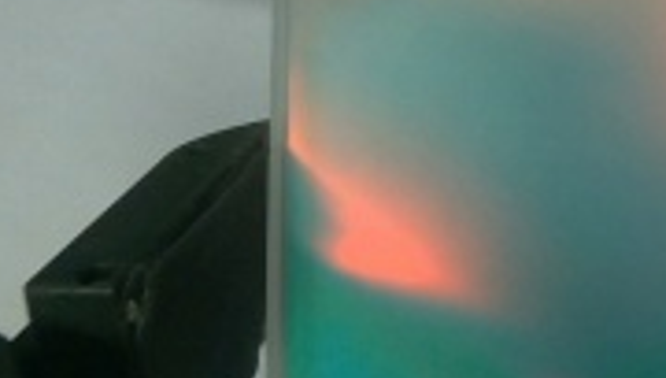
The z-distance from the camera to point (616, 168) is 7.4 centimeters.
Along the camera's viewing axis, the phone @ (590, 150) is 7.5 centimeters out.
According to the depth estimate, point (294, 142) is 8.1 centimeters from the camera.
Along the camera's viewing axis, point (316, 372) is 7.9 centimeters out.
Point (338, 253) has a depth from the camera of 7.9 centimeters.
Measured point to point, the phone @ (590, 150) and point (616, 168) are 0.3 centimeters apart.
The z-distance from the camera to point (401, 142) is 7.8 centimeters.
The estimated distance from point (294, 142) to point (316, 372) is 2.2 centimeters.
